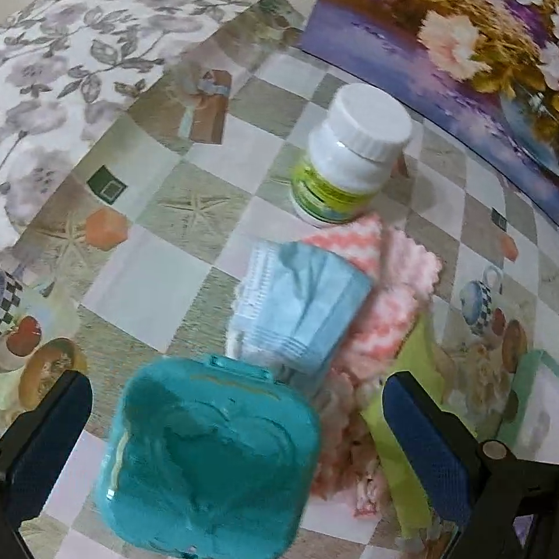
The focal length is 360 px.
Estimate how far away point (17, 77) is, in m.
0.28
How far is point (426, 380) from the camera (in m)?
0.20
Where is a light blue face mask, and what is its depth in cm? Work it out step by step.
Position in the image: (299, 295)
Opposite edges: (240, 284), (343, 336)
Apparent size = √((343 − 240)² + (336 − 284)²) = 115 px
Actual size ≈ 6.9 cm
Distance = focal length × actual size ÷ apparent size = 360 × 6.9 ÷ 115 = 21.6 cm
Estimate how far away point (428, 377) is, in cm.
20.1
